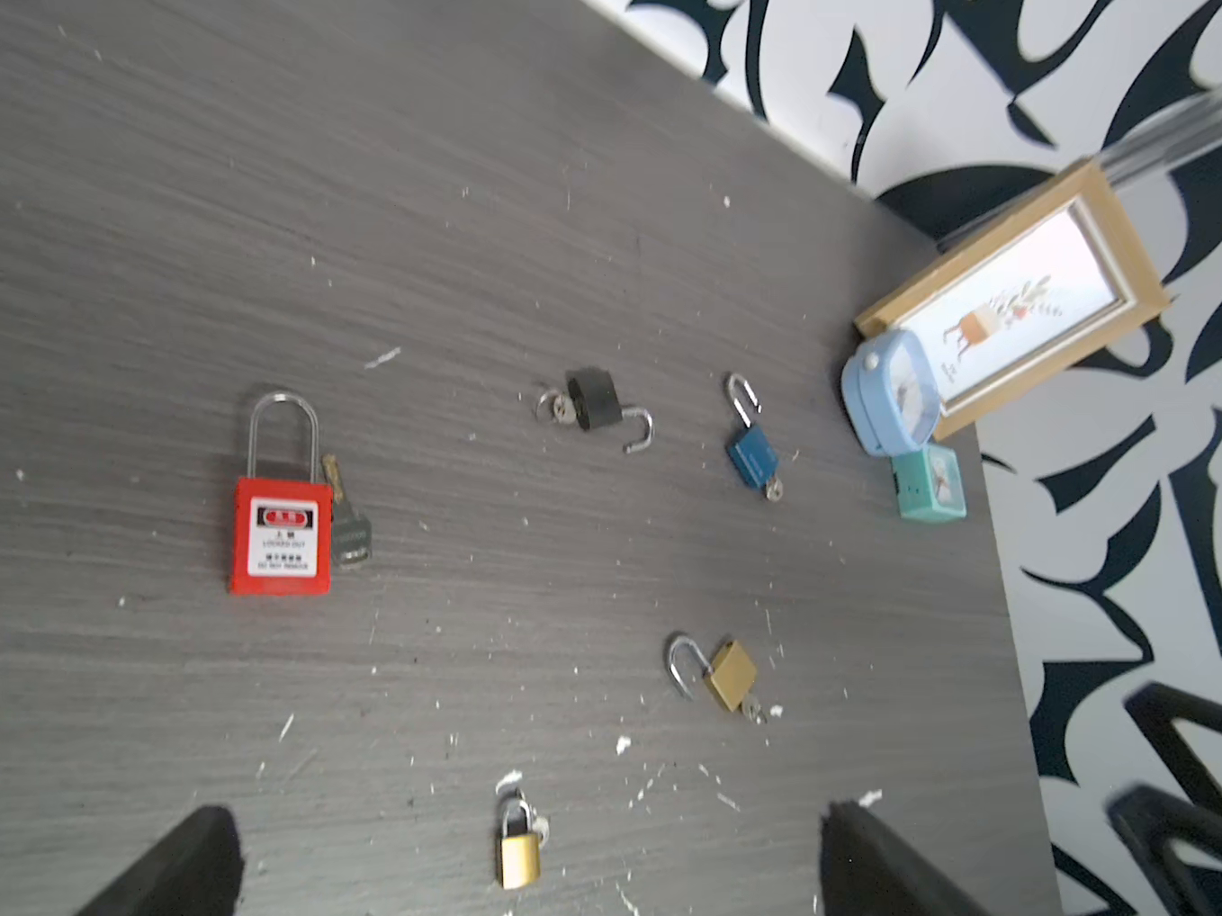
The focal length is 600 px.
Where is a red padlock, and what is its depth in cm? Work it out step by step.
Position in the image: (281, 510)
Edge pixels: (279, 595), (286, 391)
Size in pixels = sqrt((286 - 279)^2 + (595 - 391)^2) = 204 px
True size ≈ 9.5 cm
Depth = focal length * true size / size in pixels = 600 * 9.5 / 204 = 27.9 cm
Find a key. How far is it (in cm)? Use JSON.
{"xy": [353, 533], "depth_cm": 29.2}
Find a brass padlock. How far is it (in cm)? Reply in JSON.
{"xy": [521, 844], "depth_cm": 29.5}
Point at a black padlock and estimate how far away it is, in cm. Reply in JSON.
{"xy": [593, 394], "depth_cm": 37.9}
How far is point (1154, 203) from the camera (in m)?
0.63
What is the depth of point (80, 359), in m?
0.25
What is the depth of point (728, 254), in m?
0.51
